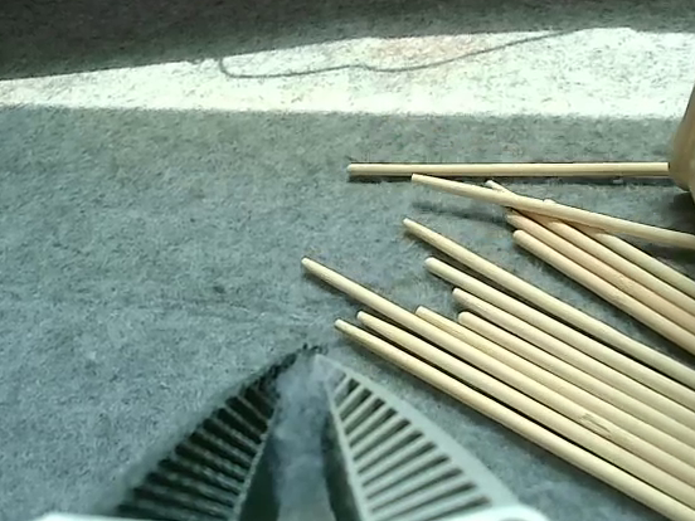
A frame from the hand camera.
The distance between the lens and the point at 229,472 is 0.094 m.
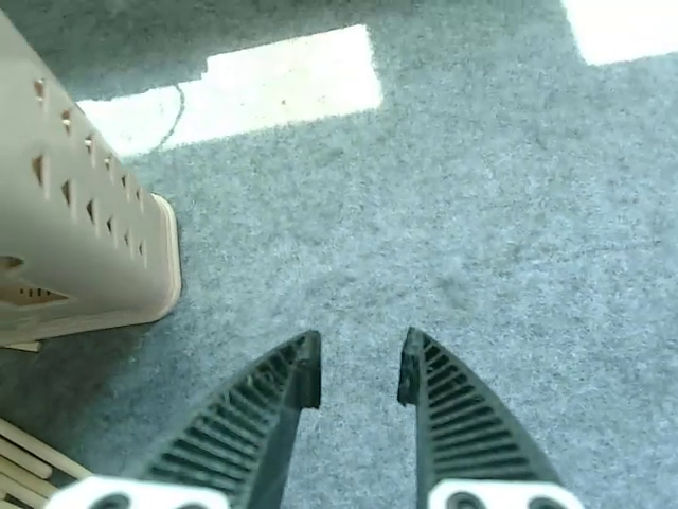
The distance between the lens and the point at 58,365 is 0.245 m.
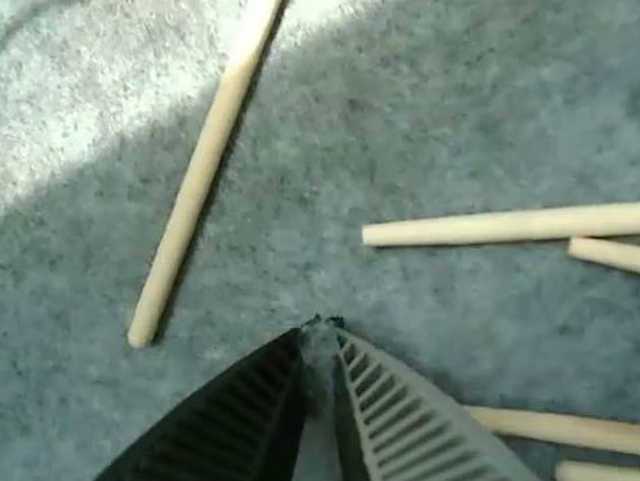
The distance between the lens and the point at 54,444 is 0.155 m.
